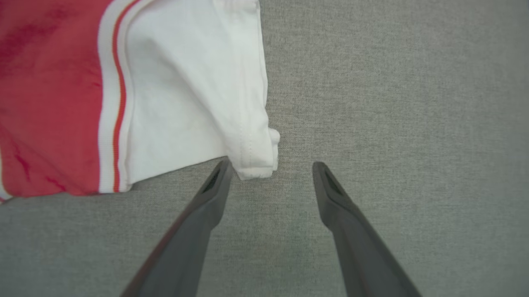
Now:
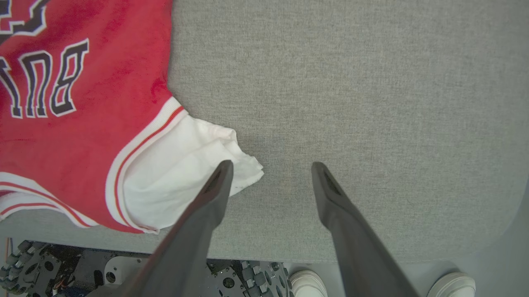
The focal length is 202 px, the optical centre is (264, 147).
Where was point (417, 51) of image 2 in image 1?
[455, 55]
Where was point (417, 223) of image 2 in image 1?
[485, 252]
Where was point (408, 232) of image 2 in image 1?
[478, 265]
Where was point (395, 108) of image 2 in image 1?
[446, 111]
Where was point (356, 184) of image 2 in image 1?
[417, 203]
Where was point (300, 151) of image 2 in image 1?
[348, 158]
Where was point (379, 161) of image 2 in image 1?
[438, 173]
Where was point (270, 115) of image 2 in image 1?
[311, 111]
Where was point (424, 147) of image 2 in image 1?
[480, 155]
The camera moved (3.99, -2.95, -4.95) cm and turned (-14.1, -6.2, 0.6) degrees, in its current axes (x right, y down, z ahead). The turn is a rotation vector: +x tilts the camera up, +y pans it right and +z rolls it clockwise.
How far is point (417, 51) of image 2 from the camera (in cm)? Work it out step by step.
Match in image 1: (455, 55)
Lens distortion: too large to triangulate
Estimated depth ≈ 16.4 cm
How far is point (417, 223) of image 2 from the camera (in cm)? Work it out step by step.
Match in image 1: (485, 252)
Lens distortion: too large to triangulate
Estimated depth ≈ 19.2 cm
